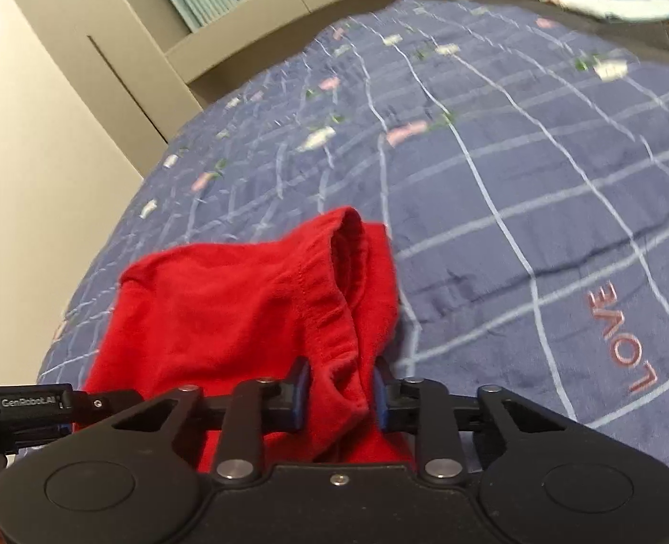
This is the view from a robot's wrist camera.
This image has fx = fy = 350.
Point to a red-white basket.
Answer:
This image doesn't seem to have a red-white basket in it.
How far is the point at <512, 530> from the point at <241, 460> (cm)?
Answer:
That's roughly 5 centimetres.
Give me the range from the camera to the bedspread seen at <526, 180>. (Unit: cm)
Answer:
20 centimetres.
At which pixel can you see the word LOVE, and how far away, in cm?
Answer:
<622, 338>, 12 centimetres
